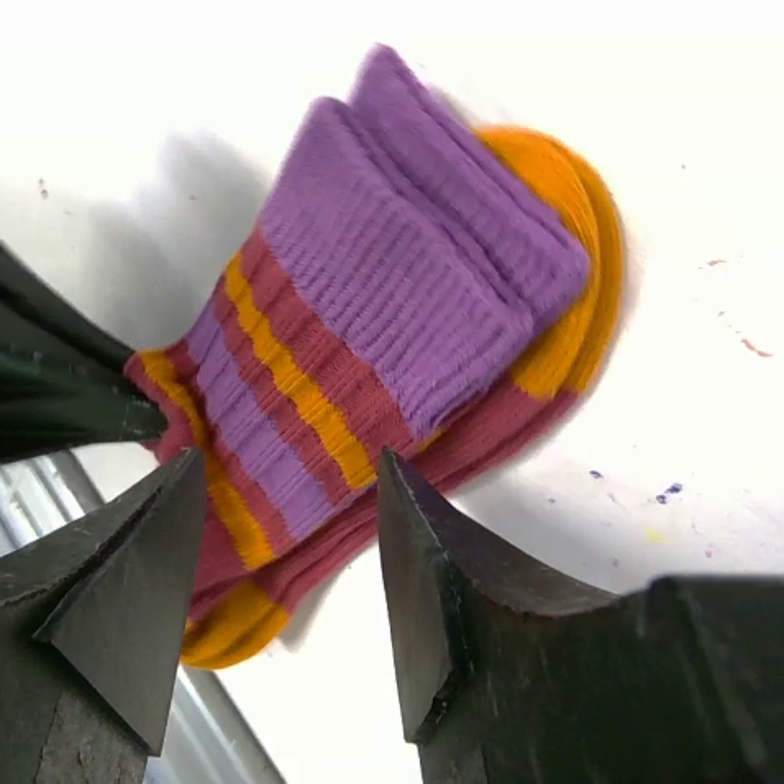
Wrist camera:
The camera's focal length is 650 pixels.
Tell me the sideways distance I'd have to cover to line up with the sock at (555, 373). I need it in centimeters. Round it.
6 centimeters right
